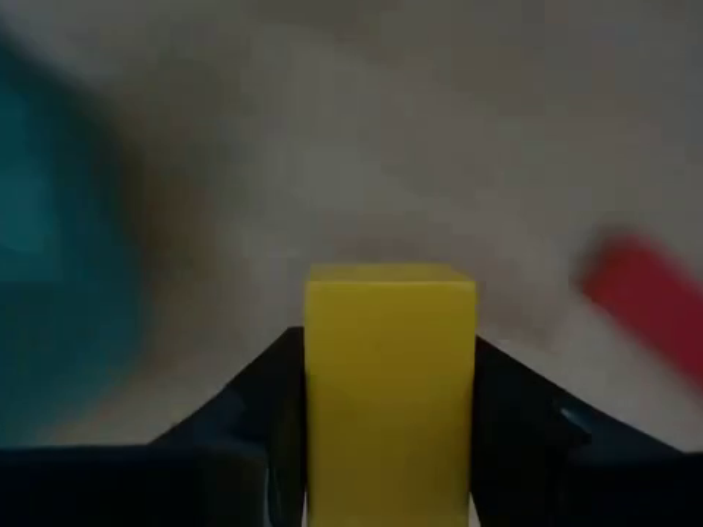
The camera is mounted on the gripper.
<question>Is the yellow block near (x=388, y=372) further back in the scene than the spot at pixel (x=40, y=88)? (yes/no)</question>
<answer>no</answer>
<question>Can you tell if the spot at pixel (x=220, y=211) is more than 0.4 m away from the camera? (yes/no)</question>
<answer>no</answer>
<question>Depth to the spot at pixel (x=516, y=161), please. (in m) Leave out the unit.</question>
<answer>0.202</answer>
<question>Next: the spot at pixel (x=545, y=432) or the spot at pixel (x=415, y=207), which is closer to the camera?</question>
<answer>spot at pixel (x=545, y=432)</answer>
<question>Distance of the spot at pixel (x=76, y=65) from the lens (m)? Leave out the unit.</question>
<answer>0.219</answer>
<question>i need the depth for the spot at pixel (x=375, y=73)
(in m) Leave out the unit.</question>
<answer>0.207</answer>
<question>If I drew a straight line from the yellow block near (x=388, y=372) to the spot at pixel (x=220, y=211), how long would it be (m)? Leave out the unit.</question>
<answer>0.153</answer>
